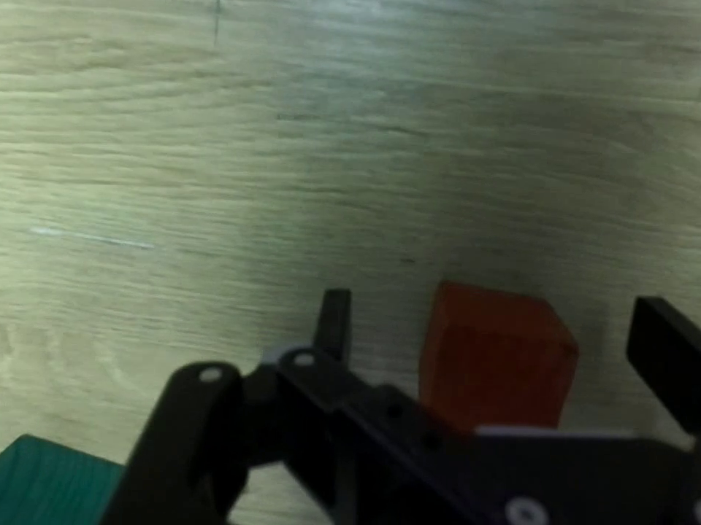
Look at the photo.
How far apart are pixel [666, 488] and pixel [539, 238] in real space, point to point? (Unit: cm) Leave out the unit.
11.2
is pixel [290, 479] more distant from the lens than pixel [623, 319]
Yes.
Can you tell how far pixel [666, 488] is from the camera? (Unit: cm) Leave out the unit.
8.1
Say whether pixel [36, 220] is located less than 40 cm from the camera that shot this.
Yes.
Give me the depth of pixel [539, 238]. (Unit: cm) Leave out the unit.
18.3
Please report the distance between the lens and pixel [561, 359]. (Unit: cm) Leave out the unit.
14.4
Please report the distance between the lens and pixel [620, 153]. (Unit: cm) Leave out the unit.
17.2
